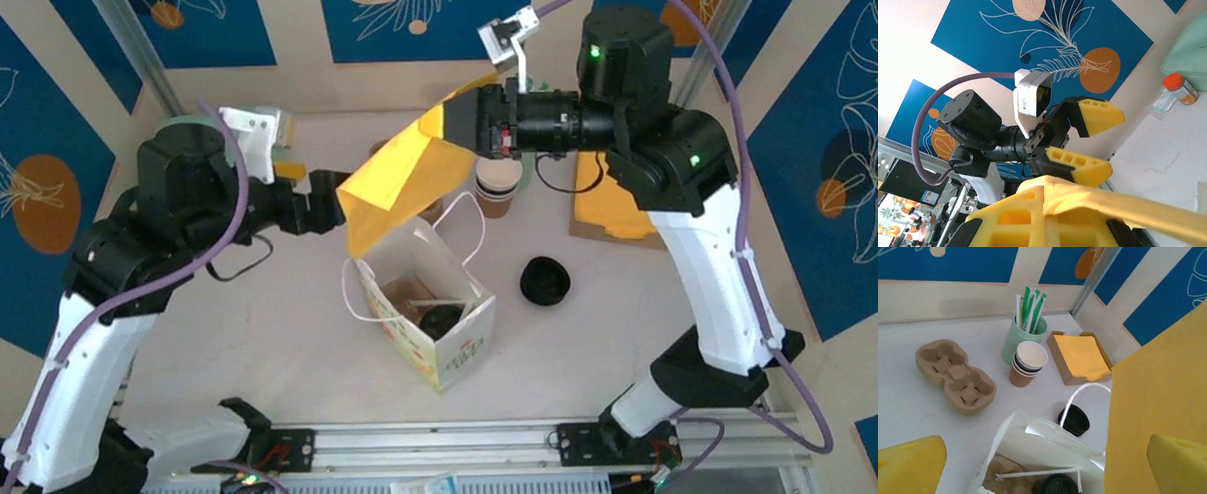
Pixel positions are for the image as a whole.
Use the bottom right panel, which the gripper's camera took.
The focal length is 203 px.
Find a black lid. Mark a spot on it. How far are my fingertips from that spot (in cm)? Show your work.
Where the fingertips would meet: pixel (1046, 445), depth ~ 9.4 cm
Black lid: pixel (1058, 485), depth ~ 37.2 cm
Forward = object depth - fingertip depth = 37.2 - 9.4 = 27.8 cm
Right of the fingertips ~ 2.7 cm
Down from the fingertips ~ 17.9 cm
Distance = sqrt(forward**2 + right**2 + down**2) = sqrt(27.8**2 + 2.7**2 + 17.9**2) = 33.2 cm
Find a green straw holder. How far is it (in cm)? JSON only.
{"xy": [1023, 339], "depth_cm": 56.4}
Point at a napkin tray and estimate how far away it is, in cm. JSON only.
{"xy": [1081, 357], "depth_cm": 76.0}
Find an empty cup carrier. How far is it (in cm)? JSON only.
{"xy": [955, 376], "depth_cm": 48.2}
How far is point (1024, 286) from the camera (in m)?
0.754
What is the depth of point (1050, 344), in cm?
76.5
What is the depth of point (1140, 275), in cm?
74.9
